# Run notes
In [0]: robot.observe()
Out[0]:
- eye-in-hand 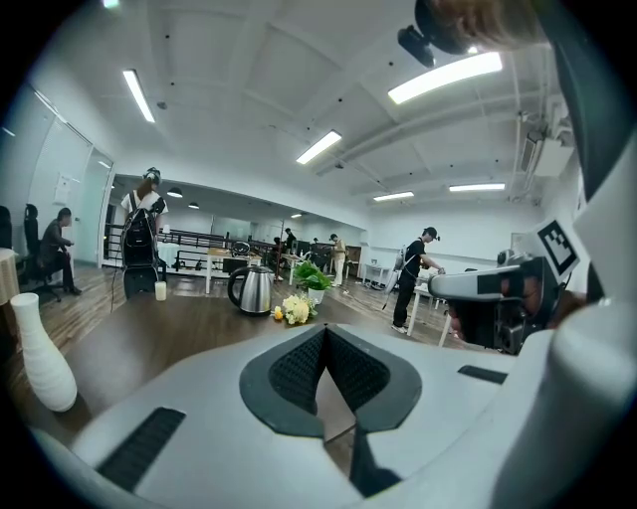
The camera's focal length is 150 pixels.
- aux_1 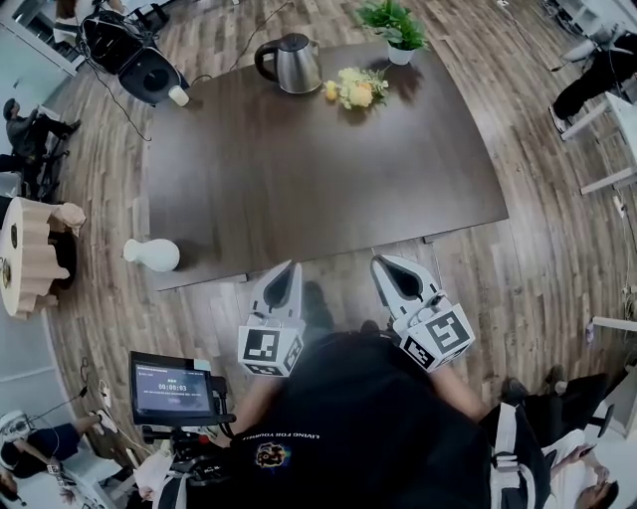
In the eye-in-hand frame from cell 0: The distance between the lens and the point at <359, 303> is three hundred fourteen centimetres.
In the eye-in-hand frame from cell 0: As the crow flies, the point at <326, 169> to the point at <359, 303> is three hundred fifty-three centimetres.
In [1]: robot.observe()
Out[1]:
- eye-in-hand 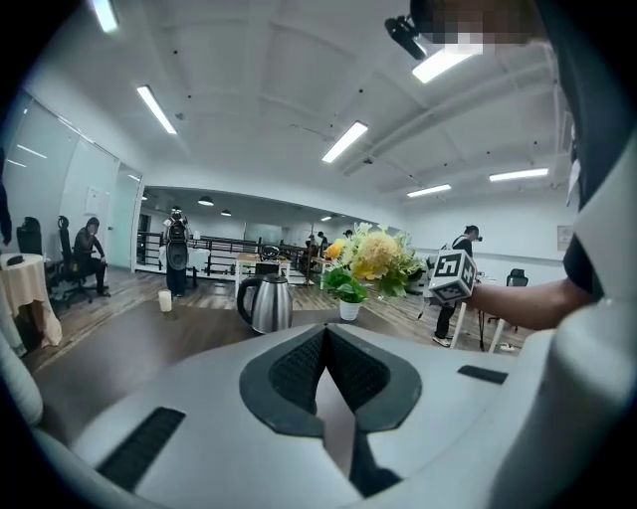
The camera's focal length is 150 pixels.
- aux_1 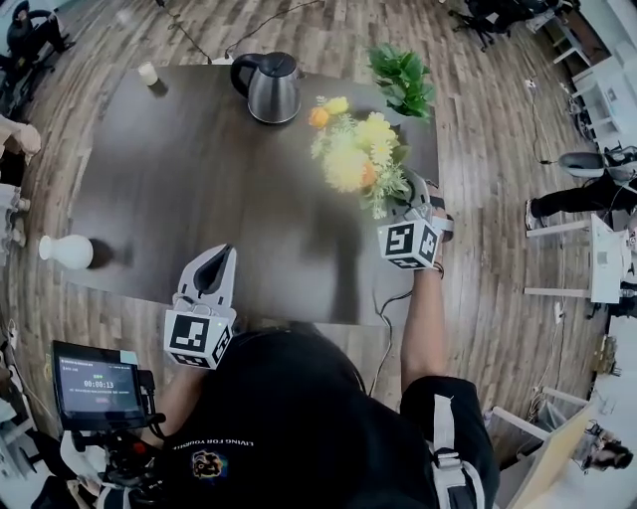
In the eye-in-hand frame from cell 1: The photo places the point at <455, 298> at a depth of twenty-four centimetres.
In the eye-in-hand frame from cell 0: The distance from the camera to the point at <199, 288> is two hundred thirty-two centimetres.
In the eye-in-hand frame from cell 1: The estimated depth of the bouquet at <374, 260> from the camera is twenty-seven centimetres.
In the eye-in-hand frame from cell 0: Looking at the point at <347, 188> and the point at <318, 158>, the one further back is the point at <347, 188>.
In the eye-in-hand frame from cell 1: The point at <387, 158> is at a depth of three hundred twelve centimetres.
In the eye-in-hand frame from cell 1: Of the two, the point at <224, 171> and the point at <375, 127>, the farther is the point at <224, 171>.
